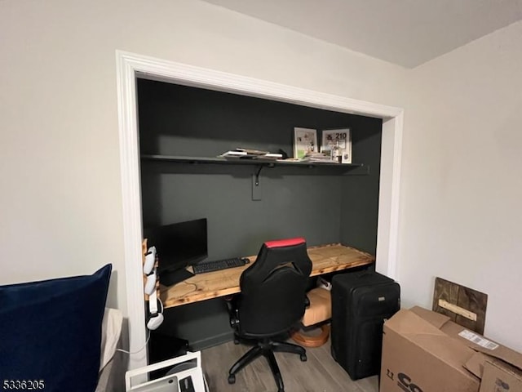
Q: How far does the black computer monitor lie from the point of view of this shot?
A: From the lens, the black computer monitor is about 1.83 meters away.
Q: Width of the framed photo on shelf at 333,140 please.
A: The width across the framed photo on shelf at 333,140 works out to 0.32 meters.
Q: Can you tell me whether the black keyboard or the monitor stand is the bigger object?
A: Going by longest dimension, the larger of the black keyboard and the monitor stand is the black keyboard.
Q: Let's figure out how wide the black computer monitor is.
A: Measured across, the black computer monitor comes to 0.51 meters.
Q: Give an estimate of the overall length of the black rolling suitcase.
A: In real life, the black rolling suitcase is about 0.74 meters long.
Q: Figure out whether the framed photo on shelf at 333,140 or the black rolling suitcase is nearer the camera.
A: Checking the black rolling suitcase against the framed photo on shelf at 333,140, the one with less depth is the black rolling suitcase.
